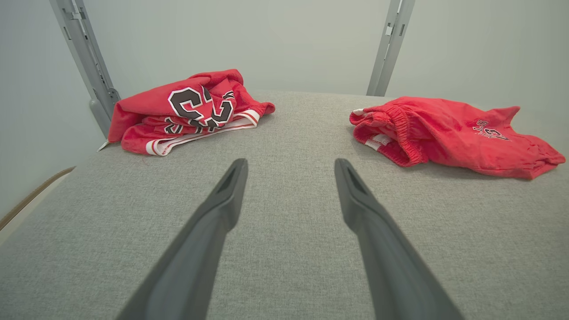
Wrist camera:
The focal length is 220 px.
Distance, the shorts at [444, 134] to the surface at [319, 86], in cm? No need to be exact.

60

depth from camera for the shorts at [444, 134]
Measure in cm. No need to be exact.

27

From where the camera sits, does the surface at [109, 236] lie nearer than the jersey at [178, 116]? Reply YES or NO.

YES

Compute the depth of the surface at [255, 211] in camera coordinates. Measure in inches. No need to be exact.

9

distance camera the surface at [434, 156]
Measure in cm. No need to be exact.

28

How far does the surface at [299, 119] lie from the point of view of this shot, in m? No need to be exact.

0.38

